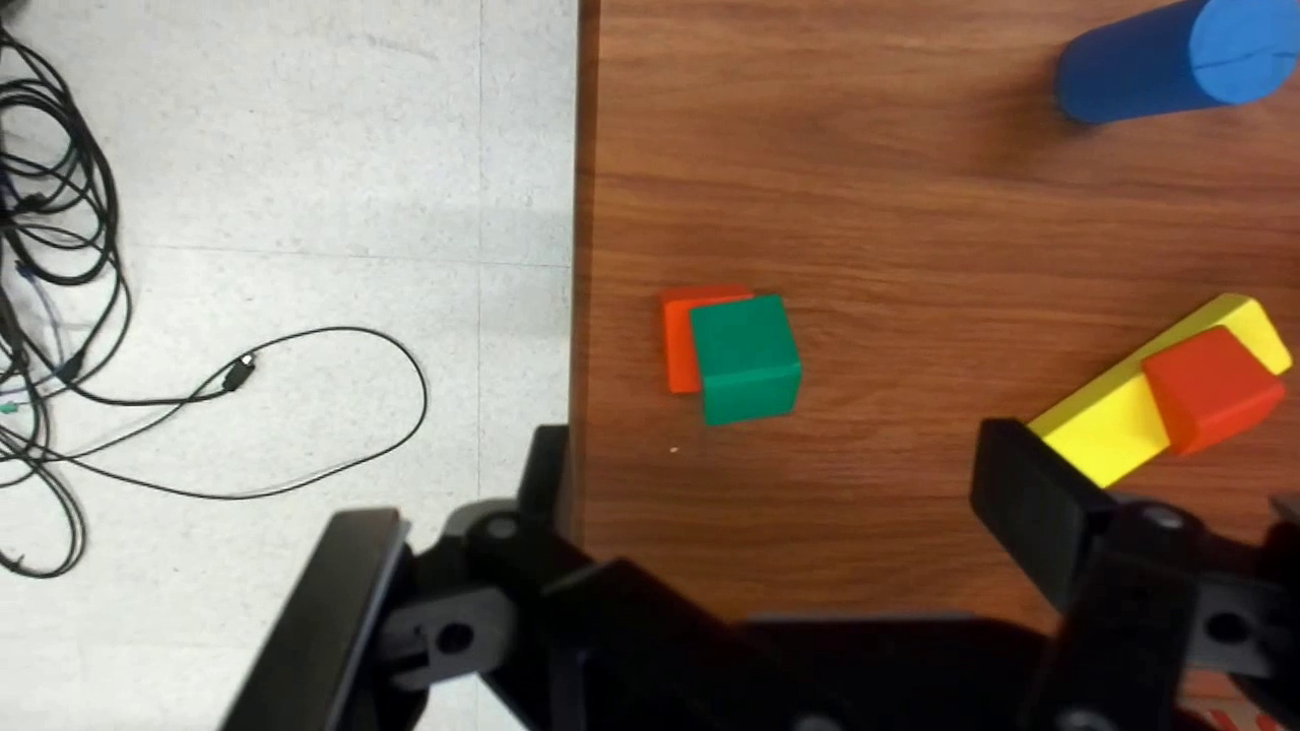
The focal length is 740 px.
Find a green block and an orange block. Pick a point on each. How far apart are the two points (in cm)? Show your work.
Green block: pixel (746, 353), depth ≈ 22.6 cm
Orange block: pixel (1216, 389), depth ≈ 24.2 cm
Offset in the image plane ≈ 15.5 cm
Depth offset = 24.2 − 22.6 = 1.6 cm
Distance = √(offset in the image plane² + depth offset²) = √(15.5² + 1.6²) = 15.6 cm
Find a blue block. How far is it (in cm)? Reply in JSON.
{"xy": [1198, 54], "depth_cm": 18.9}
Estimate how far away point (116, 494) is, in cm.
104.7
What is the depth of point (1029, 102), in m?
0.250
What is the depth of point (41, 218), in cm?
95.7
